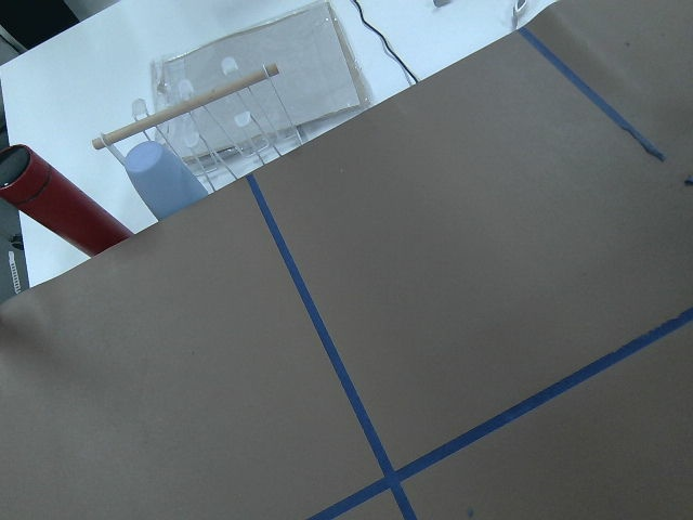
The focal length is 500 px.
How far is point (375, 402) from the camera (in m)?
0.489
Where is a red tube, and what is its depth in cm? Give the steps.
Pixel: (37, 190)
Opposite edges: (42, 223), (73, 184)
Span in pixels = √((73 − 42)² + (223 − 184)²) = 50 px
True span ≈ 6.2 cm
Depth = focal length × true span ÷ span in pixels = 500 × 6.2 ÷ 50 = 62.0 cm
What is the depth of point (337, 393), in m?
0.500
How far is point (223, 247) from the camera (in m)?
0.606
